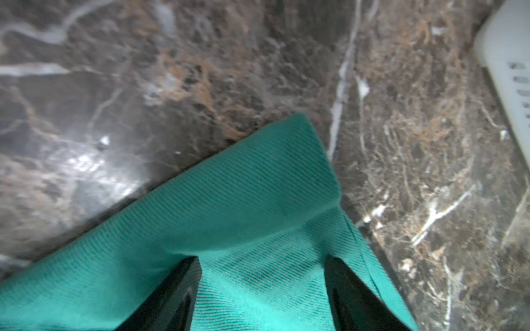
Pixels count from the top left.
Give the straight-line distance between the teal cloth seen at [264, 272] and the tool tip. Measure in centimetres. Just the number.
0.6
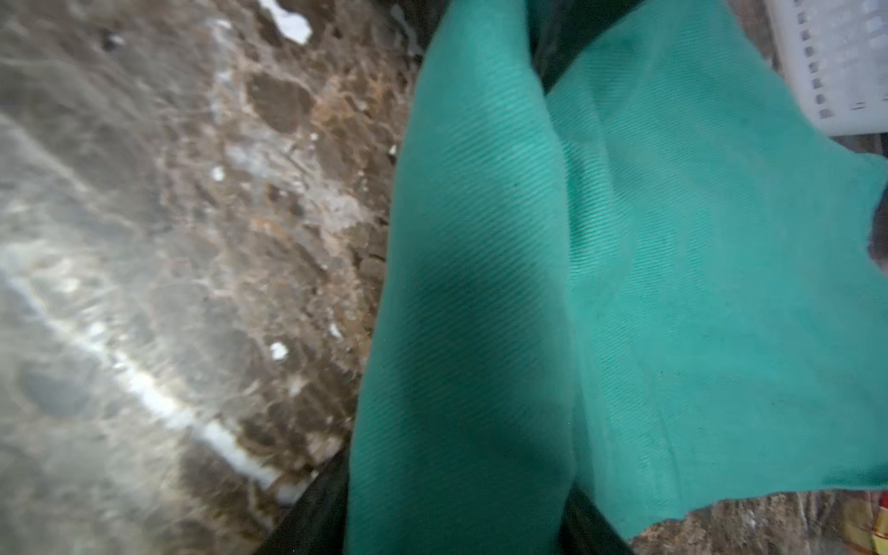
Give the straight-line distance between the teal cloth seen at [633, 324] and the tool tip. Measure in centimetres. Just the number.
8.7
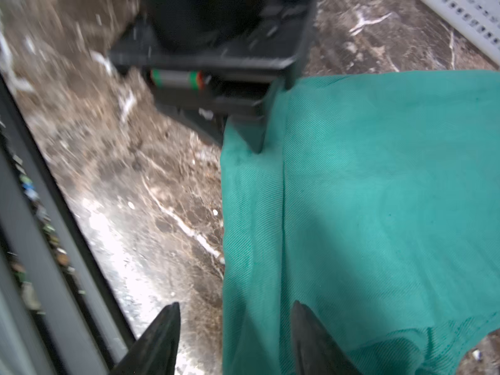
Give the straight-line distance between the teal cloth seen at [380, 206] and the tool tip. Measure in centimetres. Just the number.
16.1
